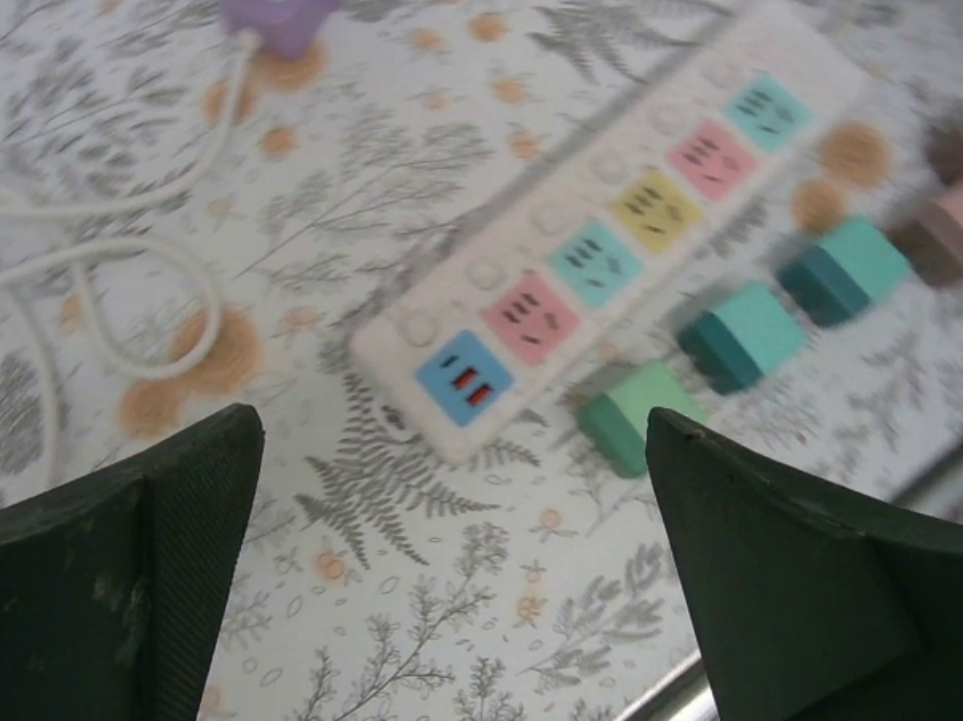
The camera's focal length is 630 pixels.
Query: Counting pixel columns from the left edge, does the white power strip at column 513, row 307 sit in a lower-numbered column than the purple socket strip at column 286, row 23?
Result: No
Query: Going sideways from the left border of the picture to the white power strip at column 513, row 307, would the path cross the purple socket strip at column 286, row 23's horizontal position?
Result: Yes
